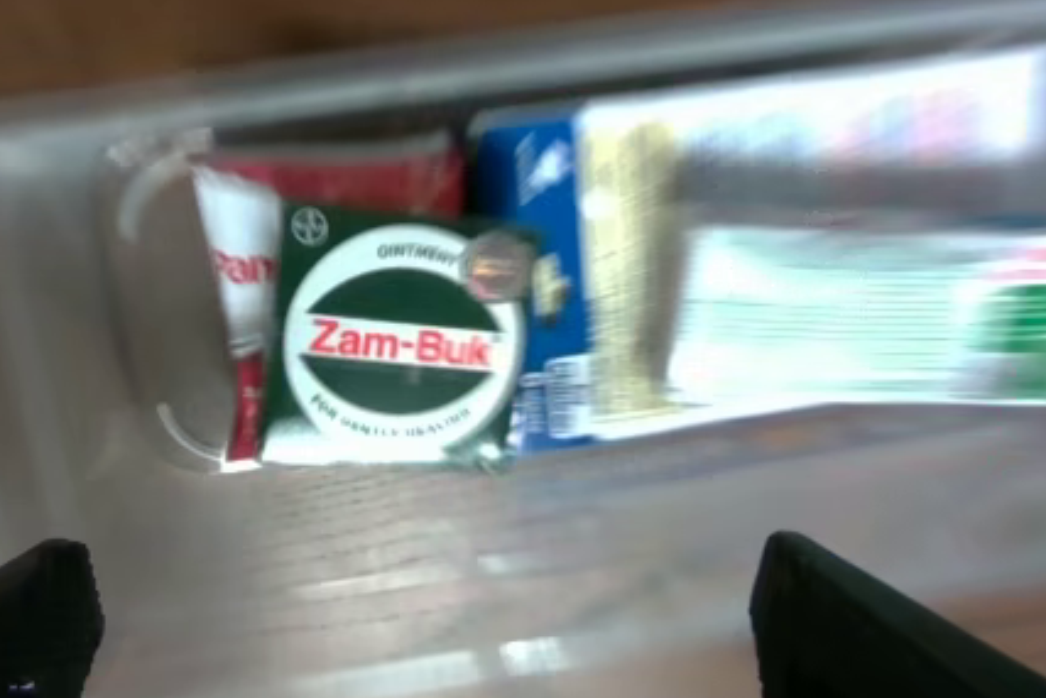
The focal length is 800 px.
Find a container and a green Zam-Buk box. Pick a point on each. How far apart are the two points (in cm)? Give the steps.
Container: pixel (327, 596), depth ≈ 28.0 cm
Green Zam-Buk box: pixel (402, 292), depth ≈ 18.7 cm
Gap across the image ≈ 11.0 cm
Depth gap = 28.0 - 18.7 = 9.3 cm
Distance = sqrt(gap across the image^2 + depth gap^2) = sqrt(11.0^2 + 9.3^2) = 14.4 cm
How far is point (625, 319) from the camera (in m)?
0.23
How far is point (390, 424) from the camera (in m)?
0.19
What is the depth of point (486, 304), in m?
0.19
